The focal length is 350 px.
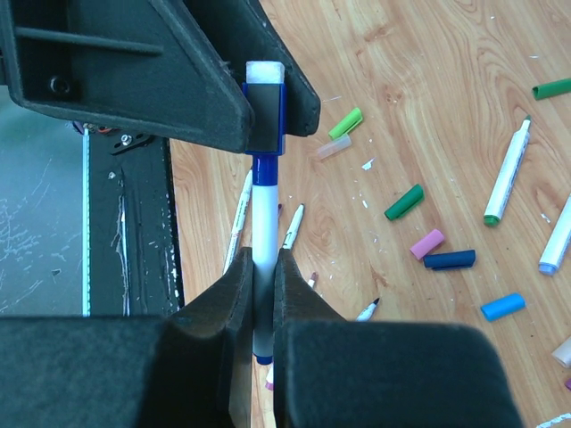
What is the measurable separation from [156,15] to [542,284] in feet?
1.075

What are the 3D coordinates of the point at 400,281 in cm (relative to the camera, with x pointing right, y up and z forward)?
(10.6, -6.3, 31.3)

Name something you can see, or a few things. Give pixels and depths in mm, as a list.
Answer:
- marker (265, 204): 120 mm

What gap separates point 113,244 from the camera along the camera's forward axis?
421mm

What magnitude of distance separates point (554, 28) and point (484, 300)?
28.0cm

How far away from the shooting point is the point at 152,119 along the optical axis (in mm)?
107

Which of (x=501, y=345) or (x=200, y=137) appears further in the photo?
(x=501, y=345)

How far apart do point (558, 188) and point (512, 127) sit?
0.224 feet

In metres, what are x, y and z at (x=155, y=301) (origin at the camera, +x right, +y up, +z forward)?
(-0.141, -0.100, 0.384)

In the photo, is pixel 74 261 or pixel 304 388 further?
pixel 74 261

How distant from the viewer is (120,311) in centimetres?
39.1

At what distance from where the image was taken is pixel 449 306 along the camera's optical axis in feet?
0.969

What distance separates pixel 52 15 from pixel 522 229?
0.345 metres

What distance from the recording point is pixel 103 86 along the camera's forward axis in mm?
114

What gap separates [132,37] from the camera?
0.102 meters

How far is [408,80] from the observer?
0.372 meters

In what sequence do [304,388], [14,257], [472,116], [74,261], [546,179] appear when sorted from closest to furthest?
1. [304,388]
2. [546,179]
3. [472,116]
4. [74,261]
5. [14,257]

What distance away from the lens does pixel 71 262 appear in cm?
43.4
